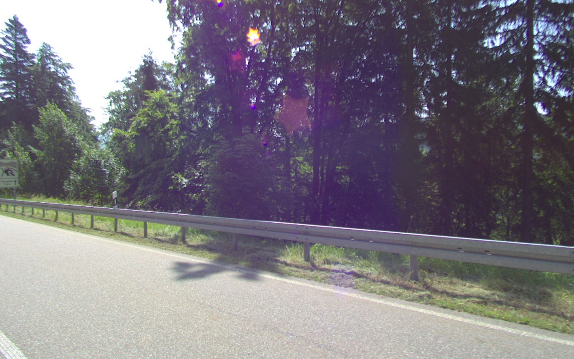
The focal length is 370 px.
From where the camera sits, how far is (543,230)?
23.9m

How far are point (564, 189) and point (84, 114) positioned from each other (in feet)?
247

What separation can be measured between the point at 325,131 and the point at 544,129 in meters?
12.8

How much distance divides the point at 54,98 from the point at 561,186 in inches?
2522

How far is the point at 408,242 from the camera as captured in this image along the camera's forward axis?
22689 mm

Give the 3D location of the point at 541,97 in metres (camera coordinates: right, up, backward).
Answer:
(15.44, 4.84, -22.90)

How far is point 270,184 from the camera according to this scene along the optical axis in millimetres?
12325

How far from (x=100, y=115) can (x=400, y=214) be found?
65.7m

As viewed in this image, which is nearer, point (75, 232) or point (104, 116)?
point (75, 232)

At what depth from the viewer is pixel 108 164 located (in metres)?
35.1

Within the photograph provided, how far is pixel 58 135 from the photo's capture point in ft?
133

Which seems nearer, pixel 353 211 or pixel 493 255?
pixel 353 211

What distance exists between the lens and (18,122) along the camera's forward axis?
5508 cm

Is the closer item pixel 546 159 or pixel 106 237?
pixel 106 237

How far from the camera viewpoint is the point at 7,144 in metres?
44.5

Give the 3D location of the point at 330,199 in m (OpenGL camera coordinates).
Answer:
(2.72, -1.20, -23.19)

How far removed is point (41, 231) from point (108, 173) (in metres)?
24.5

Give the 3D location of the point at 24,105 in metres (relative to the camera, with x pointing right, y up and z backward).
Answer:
(-38.81, 10.53, -52.92)

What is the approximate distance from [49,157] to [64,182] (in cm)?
412

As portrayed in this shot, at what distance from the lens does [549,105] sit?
780 inches

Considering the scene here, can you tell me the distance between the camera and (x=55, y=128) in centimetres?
3998

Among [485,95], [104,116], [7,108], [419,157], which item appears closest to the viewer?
[485,95]

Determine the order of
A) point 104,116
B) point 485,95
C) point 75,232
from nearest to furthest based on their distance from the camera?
point 75,232, point 485,95, point 104,116
